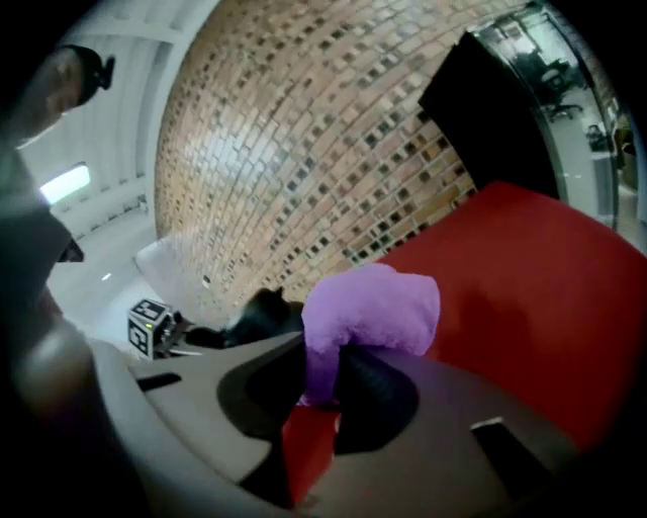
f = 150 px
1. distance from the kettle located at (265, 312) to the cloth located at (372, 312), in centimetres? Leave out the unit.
14.1
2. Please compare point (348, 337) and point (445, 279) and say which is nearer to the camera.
point (348, 337)
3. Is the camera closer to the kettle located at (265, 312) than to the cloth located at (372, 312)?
nope
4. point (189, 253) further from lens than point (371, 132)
yep
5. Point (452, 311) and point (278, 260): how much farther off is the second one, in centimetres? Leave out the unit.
78.7
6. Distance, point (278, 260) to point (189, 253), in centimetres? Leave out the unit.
122.6
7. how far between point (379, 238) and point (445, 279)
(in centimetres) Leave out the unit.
48.1
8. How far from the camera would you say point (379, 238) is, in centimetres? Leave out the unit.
69.5
